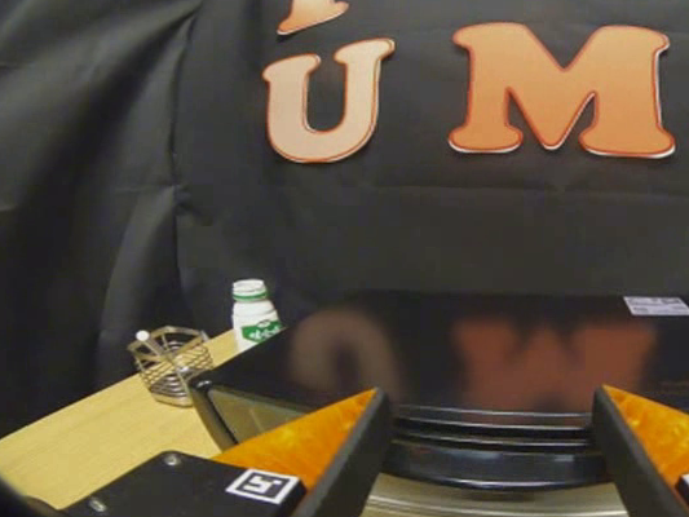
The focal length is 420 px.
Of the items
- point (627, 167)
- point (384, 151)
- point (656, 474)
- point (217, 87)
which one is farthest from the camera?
point (217, 87)

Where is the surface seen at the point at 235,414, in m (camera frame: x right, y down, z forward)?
(-0.067, 0.096, 0.218)

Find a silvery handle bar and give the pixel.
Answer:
[495, 515]

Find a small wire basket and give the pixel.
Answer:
(171, 363)

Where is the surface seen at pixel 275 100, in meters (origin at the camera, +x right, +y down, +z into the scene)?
(-0.163, -0.360, 0.812)

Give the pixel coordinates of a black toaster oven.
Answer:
(508, 353)

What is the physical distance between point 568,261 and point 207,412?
1.885 feet

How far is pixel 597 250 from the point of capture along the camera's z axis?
564 mm

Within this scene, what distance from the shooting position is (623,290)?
55.5 centimetres

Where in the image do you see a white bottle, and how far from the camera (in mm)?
(254,312), 467 mm

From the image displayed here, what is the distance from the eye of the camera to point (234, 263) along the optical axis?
958 millimetres

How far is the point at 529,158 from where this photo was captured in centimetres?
58.9

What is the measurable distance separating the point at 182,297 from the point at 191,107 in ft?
1.77

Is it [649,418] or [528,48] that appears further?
[528,48]

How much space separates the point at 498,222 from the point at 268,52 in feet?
2.10

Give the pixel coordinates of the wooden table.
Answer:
[82, 443]

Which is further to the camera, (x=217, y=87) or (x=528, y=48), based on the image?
(x=217, y=87)

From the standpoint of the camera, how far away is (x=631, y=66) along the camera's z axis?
471 millimetres

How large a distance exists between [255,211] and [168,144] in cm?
36.3

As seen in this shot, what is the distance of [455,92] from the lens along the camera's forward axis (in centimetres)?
62.4

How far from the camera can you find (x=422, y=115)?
2.173 ft

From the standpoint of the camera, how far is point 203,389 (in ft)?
0.73
